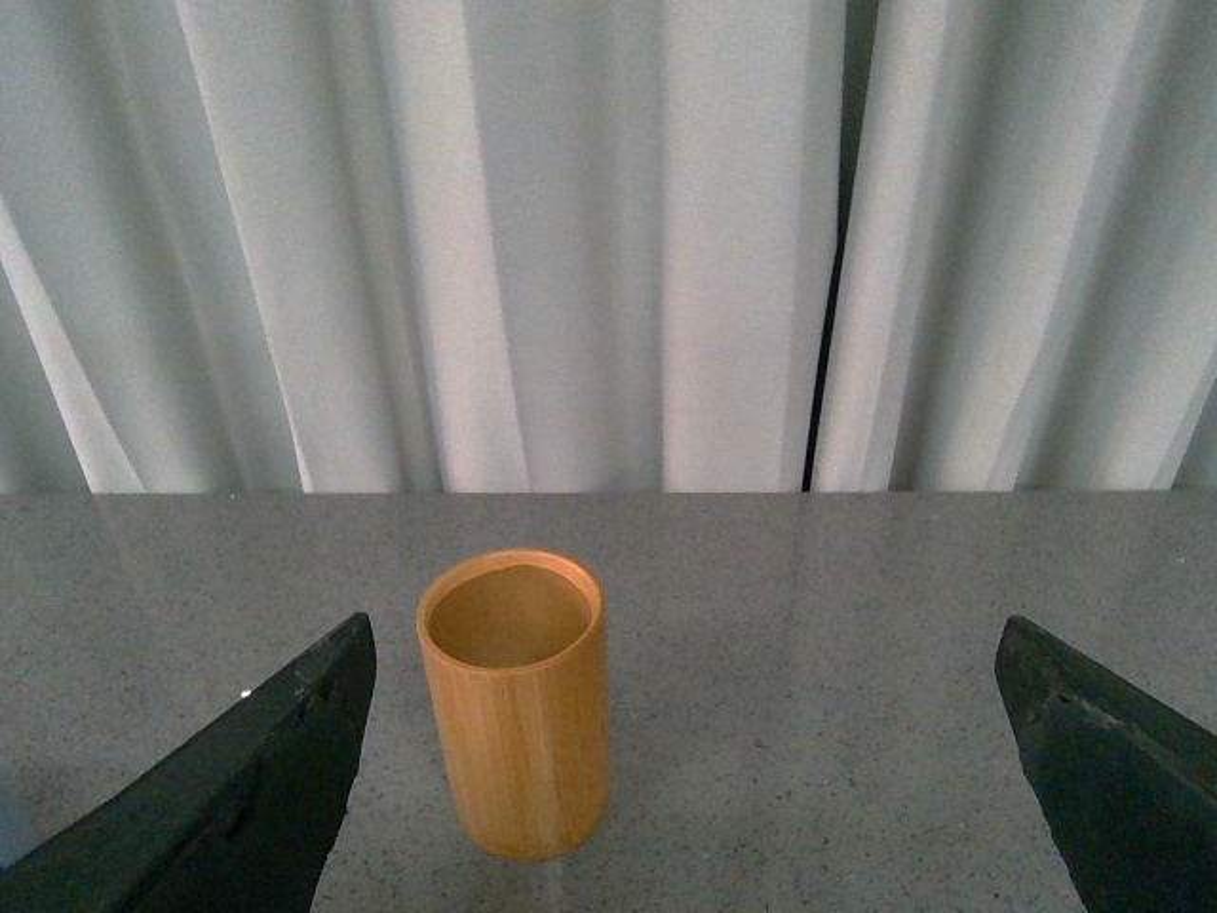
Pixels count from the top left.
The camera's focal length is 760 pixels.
Question: What's the minimum gripper opening that fits around the holder? I need it in millimetres. No need to be exact.
Answer: 76 mm

Question: Length of the holder? I need it in millimetres. No need to be exact.
Answer: 146 mm

Question: The holder is how far from the camera? I need it in millimetres. No need to be exact.
Answer: 304 mm

